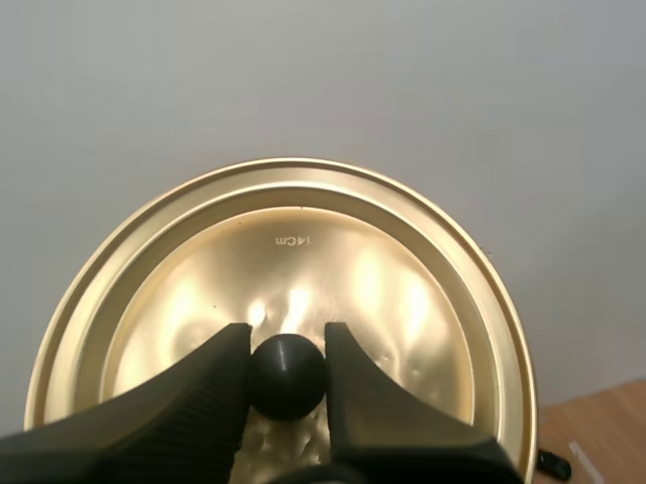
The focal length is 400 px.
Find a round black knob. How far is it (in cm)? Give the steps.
Position in the image: (286, 378)
Edge pixels: (286, 334), (286, 419)
Size in the image = 419 - 334 = 85 px
Physical size ≈ 2.5 cm
Distance from the camera = focal length × physical size / size in the image = 400 × 2.5 / 85 = 11.8 cm
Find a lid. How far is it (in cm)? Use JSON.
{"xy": [286, 244], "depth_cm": 15.2}
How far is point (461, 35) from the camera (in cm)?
29.0
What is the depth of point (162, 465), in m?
0.065
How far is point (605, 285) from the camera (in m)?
0.479
